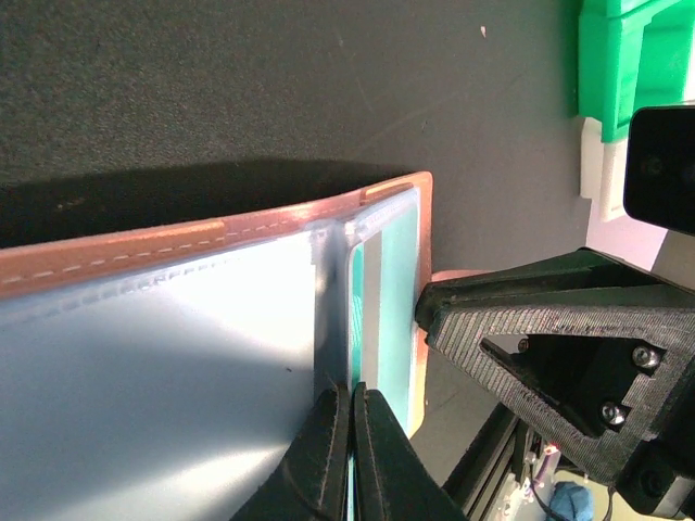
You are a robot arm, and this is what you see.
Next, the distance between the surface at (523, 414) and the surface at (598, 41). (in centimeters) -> 31.4
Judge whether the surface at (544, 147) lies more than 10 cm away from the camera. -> Yes.
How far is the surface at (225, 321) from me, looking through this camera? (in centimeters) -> 8.1
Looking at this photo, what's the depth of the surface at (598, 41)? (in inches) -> 12.6
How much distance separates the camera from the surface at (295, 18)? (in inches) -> 3.6
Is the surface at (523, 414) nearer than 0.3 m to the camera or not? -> Yes.
